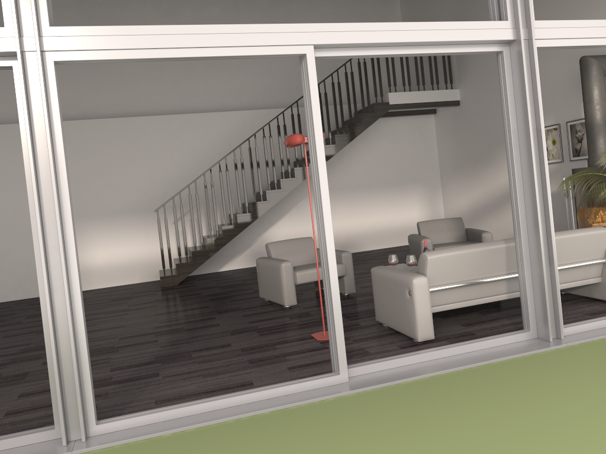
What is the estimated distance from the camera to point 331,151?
9.48m

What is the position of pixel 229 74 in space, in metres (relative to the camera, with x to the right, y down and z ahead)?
(-1.53, -2.78, 10.98)

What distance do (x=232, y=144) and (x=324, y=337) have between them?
20.0ft

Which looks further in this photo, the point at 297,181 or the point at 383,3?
the point at 383,3

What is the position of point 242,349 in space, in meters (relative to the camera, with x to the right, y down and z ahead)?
(-0.52, 1.23, 4.50)

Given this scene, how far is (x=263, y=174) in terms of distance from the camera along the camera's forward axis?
10.1m

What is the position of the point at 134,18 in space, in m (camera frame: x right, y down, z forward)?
(-3.37, -3.76, 10.46)

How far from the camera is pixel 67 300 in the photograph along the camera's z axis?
2913 mm

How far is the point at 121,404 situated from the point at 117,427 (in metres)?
0.51

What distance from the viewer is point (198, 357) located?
14.4ft

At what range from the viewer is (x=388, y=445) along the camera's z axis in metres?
2.57

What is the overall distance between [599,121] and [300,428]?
5.55m

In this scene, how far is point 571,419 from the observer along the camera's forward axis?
2.64 meters

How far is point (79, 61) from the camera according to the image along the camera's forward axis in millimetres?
3005

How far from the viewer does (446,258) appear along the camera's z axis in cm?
417

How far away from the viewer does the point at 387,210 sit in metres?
10.9

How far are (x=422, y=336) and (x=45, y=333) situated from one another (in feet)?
8.73

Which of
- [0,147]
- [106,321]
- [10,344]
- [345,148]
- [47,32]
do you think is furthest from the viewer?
[345,148]

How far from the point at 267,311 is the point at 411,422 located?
3.30 m

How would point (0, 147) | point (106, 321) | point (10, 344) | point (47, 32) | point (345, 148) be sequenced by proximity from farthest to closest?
point (345, 148) → point (0, 147) → point (106, 321) → point (10, 344) → point (47, 32)

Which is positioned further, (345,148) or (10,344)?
(345,148)

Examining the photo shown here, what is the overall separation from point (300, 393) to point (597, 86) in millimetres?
5433

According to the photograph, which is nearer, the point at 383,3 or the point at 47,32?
the point at 47,32
